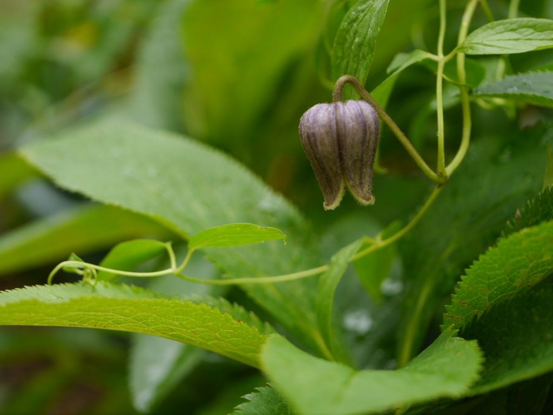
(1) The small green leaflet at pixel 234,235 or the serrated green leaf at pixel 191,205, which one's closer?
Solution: The small green leaflet
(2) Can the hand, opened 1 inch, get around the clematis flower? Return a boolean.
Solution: True
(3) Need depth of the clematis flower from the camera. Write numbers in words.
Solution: Seven inches
